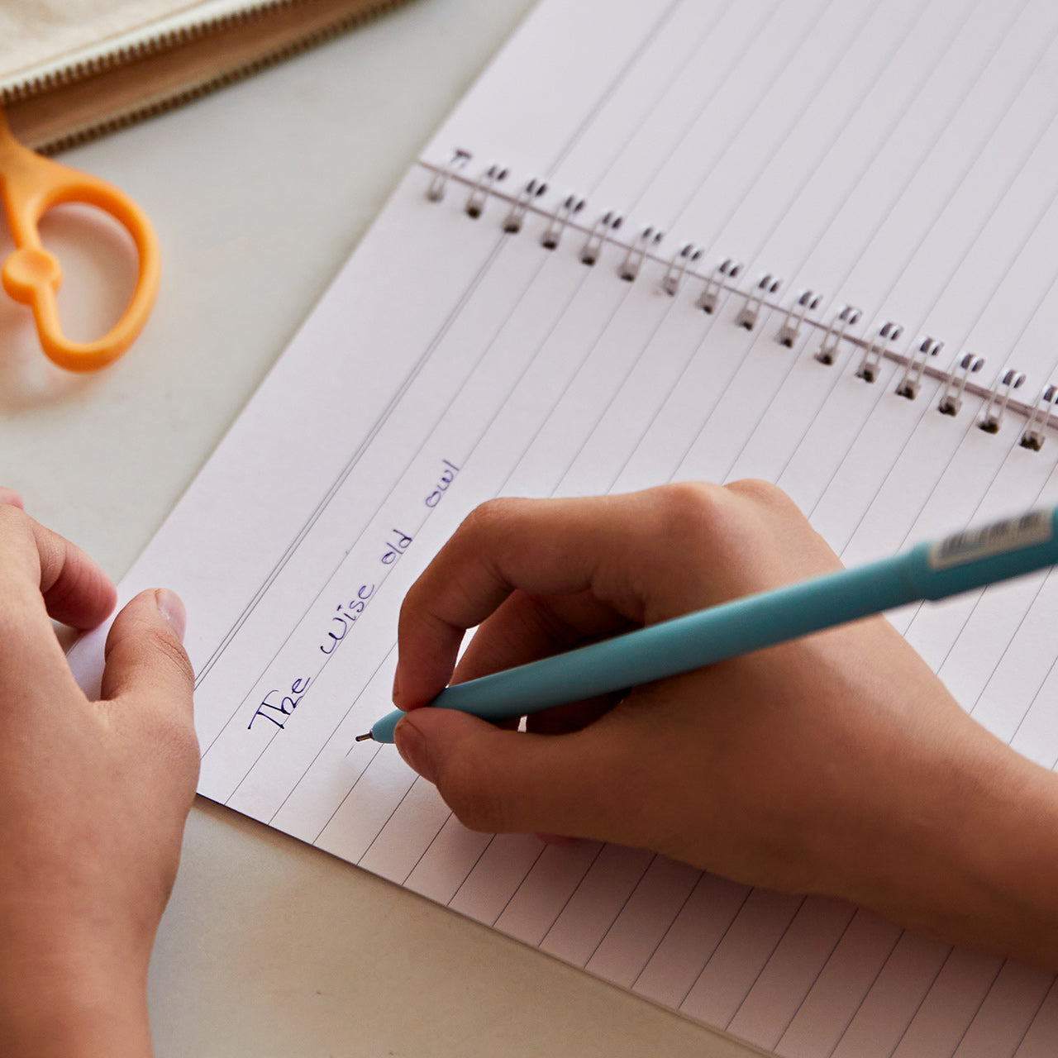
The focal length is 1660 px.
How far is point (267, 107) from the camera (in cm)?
43.2
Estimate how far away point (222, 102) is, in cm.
43.2
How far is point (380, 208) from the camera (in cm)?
42.2
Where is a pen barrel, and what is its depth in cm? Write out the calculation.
Position in the image: (686, 643)
Edge pixels: (431, 702), (910, 580)
Span in pixels = √((910 − 431)² + (702 − 580)²) = 494 px
True span ≈ 9.0 cm
Distance from the camera = focal length × true span ÷ span in pixels = 1660 × 9.0 ÷ 494 = 30.2 cm
